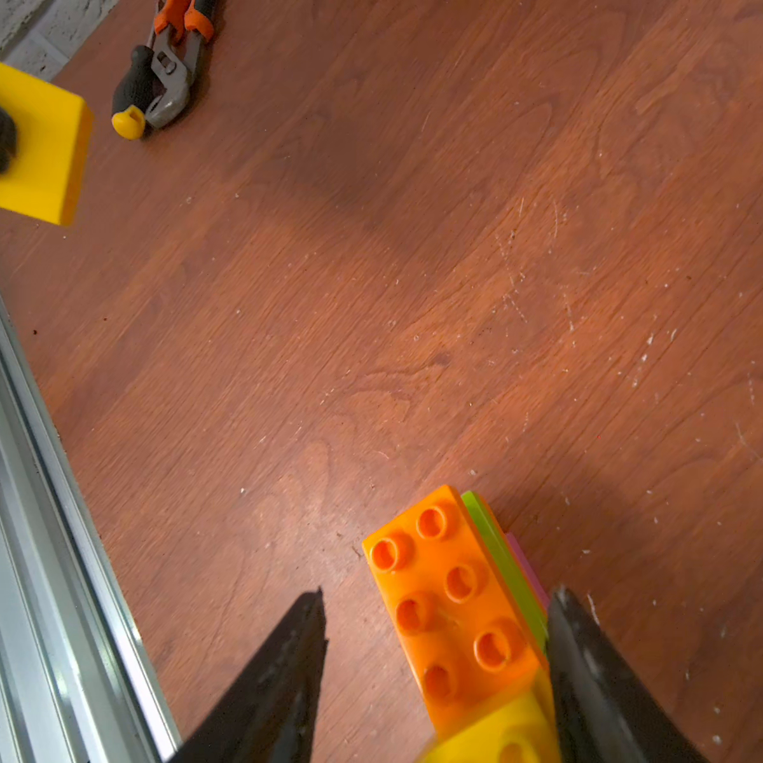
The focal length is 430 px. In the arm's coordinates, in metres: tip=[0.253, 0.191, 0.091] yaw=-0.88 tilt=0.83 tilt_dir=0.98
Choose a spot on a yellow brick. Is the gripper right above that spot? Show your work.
Yellow brick: pixel (26, 141)
Spot straight below the gripper: (456, 608)
Offset right in the image ≈ -0.128 m
Offset up in the image ≈ 0.126 m
Image right, in the arm's axes = (cos(yaw), sin(yaw)) = (cos(-0.88), sin(-0.88)) = (0.637, -0.771)
Image up, in the arm's axes = (-sin(yaw), cos(yaw)) = (0.771, 0.637)
Move = offset right * image right + offset up * image up = -0.128 * (0.637, -0.771) + 0.126 * (0.771, 0.637) = (0.016, 0.179) m
Goal = tip + move = (0.253, 0.191) + (0.016, 0.179) = (0.269, 0.370) m
Distance to move = sqrt(0.016^2 + 0.179^2) = 0.180 m
Lined up (within 0.02 m)? 0.180 >= 0.02, so no
